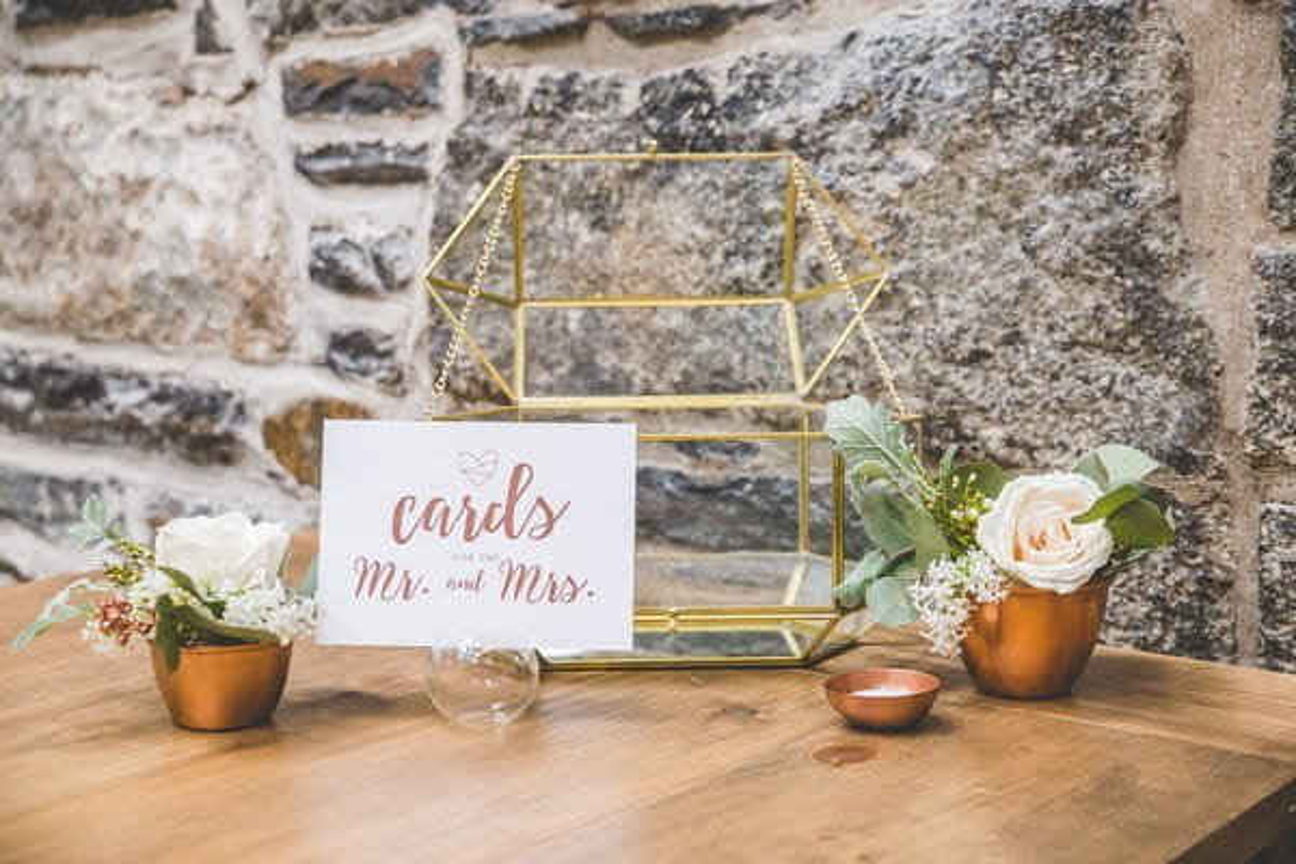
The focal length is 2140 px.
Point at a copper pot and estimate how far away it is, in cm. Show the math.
Position in the image: (1033, 640)
Edges: (968, 672), (1104, 605)
Size in pixels = √((1104 − 968)² + (672 − 605)²) = 152 px
Real size ≈ 8.3 cm
Depth = focal length × real size / size in pixels = 2140 × 8.3 / 152 = 116.9 cm
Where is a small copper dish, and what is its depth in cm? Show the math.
Position in the image: (882, 696)
Edges: (828, 698), (938, 692)
Size in pixels = √((938 − 828)² + (698 − 692)²) = 110 px
Real size ≈ 5.8 cm
Depth = focal length × real size / size in pixels = 2140 × 5.8 / 110 = 112.8 cm
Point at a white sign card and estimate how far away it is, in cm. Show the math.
Position in the image: (478, 532)
Edges: (320, 532), (633, 534)
Size in pixels = √((633 − 320)² + (534 − 532)²) = 313 px
Real size ≈ 17.4 cm
Depth = focal length × real size / size in pixels = 2140 × 17.4 / 313 = 119.0 cm
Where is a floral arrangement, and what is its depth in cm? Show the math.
Position in the image: (986, 525)
Edges: (860, 517), (1171, 530)
Size in pixels = √((1171 − 860)² + (530 − 517)²) = 311 px
Real size ≈ 17.2 cm
Depth = focal length × real size / size in pixels = 2140 × 17.2 / 311 = 118.4 cm
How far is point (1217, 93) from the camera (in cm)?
133.9
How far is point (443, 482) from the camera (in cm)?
119.4
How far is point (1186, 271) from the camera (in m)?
1.36
